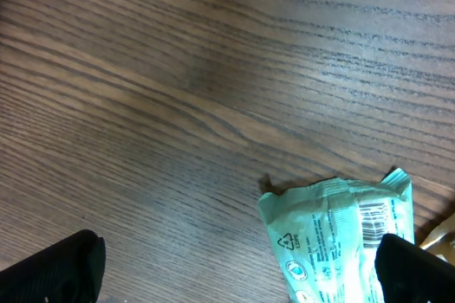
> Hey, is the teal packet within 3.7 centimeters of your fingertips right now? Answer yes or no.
no
